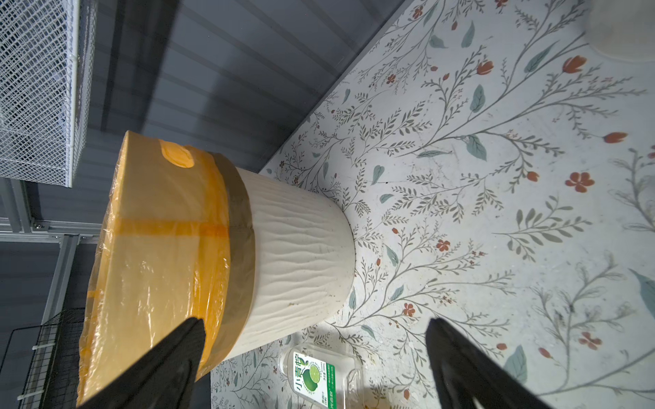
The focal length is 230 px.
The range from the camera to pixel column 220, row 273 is 20 cm.
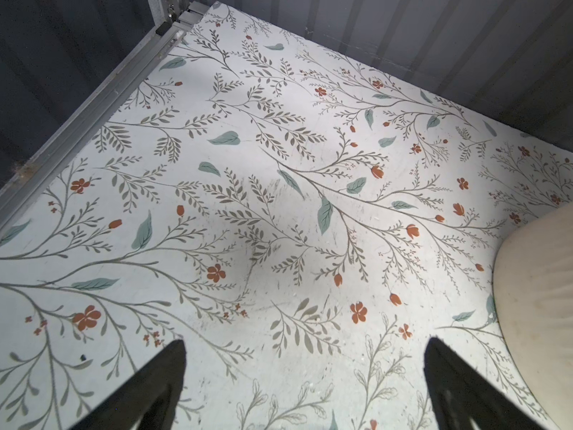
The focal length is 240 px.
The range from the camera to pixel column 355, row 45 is 36 cm.
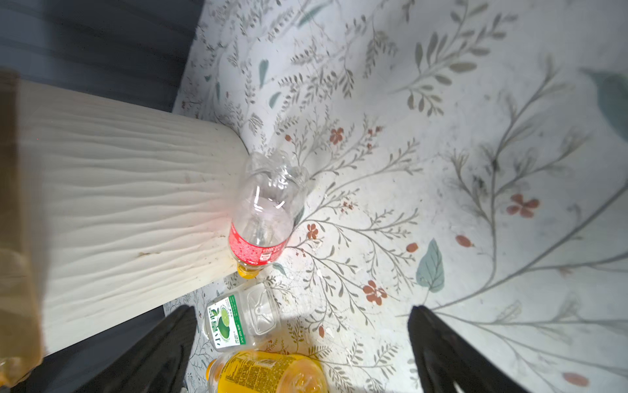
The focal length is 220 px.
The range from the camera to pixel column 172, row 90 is 49 cm.
